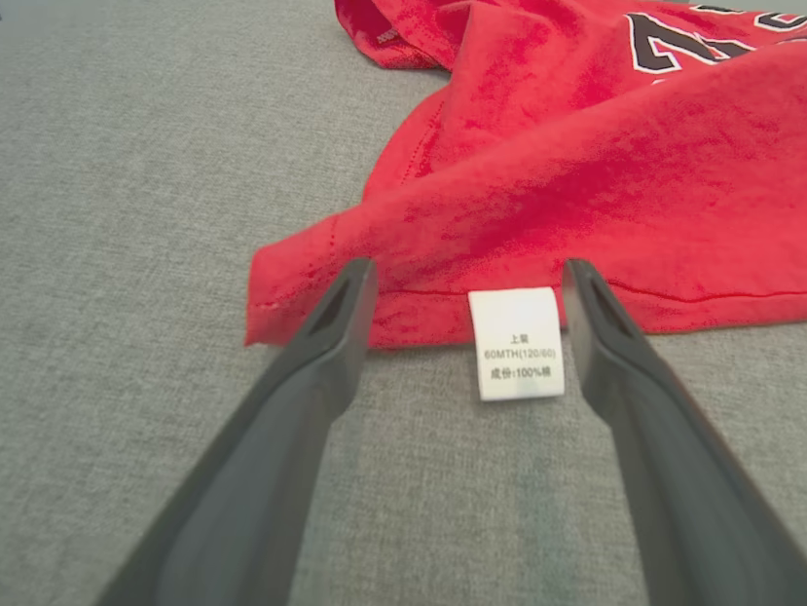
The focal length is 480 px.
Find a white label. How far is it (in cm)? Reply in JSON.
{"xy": [513, 313], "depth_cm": 13.6}
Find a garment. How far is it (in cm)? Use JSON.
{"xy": [786, 173], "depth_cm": 19.4}
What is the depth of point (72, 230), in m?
0.158
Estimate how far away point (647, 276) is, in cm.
15.9
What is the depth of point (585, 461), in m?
0.127
